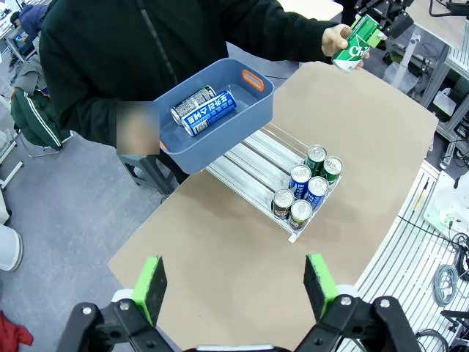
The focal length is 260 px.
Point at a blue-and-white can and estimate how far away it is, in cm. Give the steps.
Position in the image: (212, 110)
Endpoints: (185, 128), (232, 97)
Size in the image = √((232 - 185)² + (128 - 97)²) = 56 px
Actual size ≈ 13.3 cm
Depth = focal length × actual size / size in the image = 260 × 13.3 / 56 = 61.8 cm
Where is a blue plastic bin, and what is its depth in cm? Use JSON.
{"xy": [193, 153], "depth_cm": 53.2}
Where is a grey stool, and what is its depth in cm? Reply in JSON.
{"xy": [155, 180], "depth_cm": 162.8}
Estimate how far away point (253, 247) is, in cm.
72.1
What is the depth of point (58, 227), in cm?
176.4
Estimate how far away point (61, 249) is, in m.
1.680
